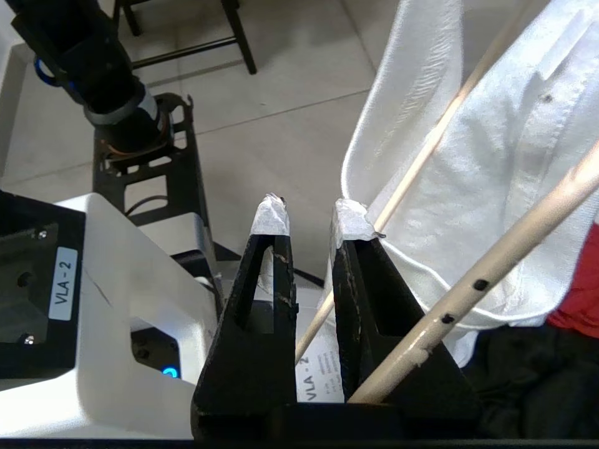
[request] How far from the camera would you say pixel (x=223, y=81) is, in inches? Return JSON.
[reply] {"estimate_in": 53.2}
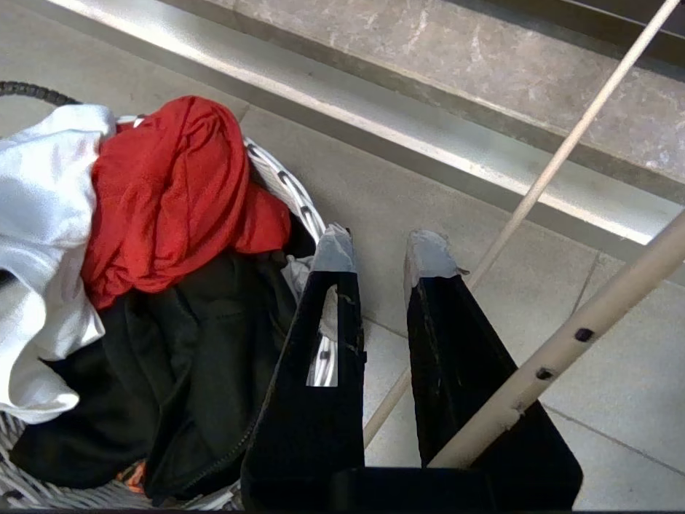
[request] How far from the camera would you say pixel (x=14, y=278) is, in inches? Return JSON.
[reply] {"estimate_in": 13.8}
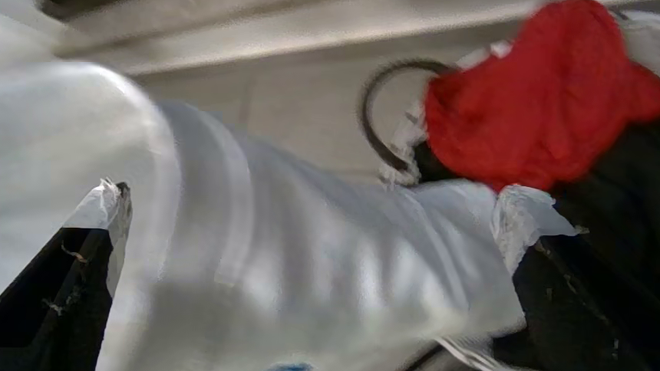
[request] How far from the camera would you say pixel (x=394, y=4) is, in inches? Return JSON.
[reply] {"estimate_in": 35.5}
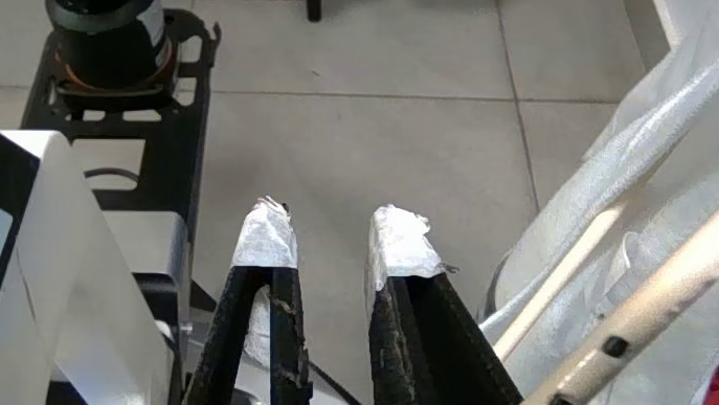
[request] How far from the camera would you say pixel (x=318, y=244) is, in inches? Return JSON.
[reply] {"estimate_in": 42.8}
